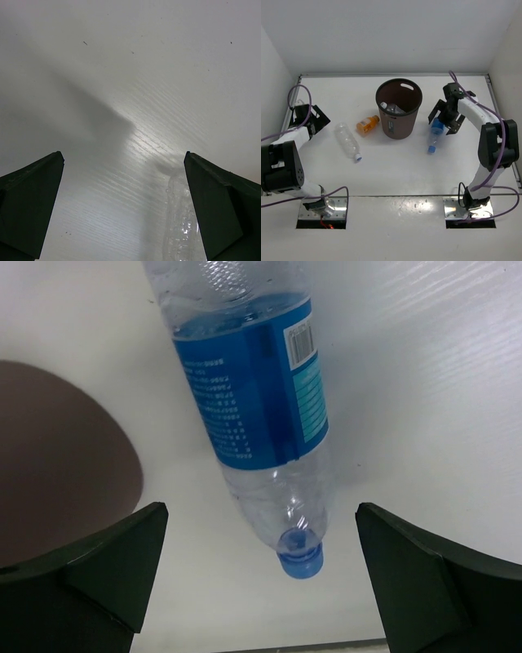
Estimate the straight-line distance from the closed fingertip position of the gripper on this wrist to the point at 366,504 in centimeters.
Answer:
4.7

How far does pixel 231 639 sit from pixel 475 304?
44.6 centimetres

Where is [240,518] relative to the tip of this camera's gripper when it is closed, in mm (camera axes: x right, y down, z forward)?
(-19, 27, 124)

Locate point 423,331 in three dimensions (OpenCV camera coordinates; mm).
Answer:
(79, -65, 160)

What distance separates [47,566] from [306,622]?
344 mm

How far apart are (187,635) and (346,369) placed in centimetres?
43.1

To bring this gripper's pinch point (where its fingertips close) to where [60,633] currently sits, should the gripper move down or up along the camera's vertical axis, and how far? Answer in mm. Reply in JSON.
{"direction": "down", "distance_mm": 17}

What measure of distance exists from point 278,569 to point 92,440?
0.200 m

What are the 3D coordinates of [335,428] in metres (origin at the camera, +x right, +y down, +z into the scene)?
(0.043, -0.021, 0.203)

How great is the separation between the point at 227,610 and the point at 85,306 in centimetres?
33.7

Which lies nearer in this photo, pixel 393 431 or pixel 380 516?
pixel 380 516

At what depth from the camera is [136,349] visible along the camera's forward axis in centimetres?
19.4

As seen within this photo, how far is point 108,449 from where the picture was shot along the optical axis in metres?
0.230

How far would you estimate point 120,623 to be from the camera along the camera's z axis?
10.1cm

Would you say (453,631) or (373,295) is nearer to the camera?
(453,631)

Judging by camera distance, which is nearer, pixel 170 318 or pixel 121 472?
pixel 170 318

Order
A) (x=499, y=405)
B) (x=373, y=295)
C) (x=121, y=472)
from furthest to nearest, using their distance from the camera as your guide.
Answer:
1. (x=121, y=472)
2. (x=499, y=405)
3. (x=373, y=295)

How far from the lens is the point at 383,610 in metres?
0.117

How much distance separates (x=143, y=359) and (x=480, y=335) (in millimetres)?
187

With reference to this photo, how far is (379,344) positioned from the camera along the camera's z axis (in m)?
0.168

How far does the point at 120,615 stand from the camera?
10.0cm

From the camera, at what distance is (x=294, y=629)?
15.01 inches

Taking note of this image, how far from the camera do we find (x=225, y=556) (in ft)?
1.027

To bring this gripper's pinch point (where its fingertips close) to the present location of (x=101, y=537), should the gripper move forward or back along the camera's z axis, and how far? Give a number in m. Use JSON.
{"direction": "back", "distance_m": 0.049}

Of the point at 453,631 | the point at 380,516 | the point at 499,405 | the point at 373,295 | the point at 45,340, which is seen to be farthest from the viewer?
the point at 45,340

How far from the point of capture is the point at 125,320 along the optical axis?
18.4 centimetres

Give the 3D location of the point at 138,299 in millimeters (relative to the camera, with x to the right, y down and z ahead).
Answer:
(-71, -89, 176)
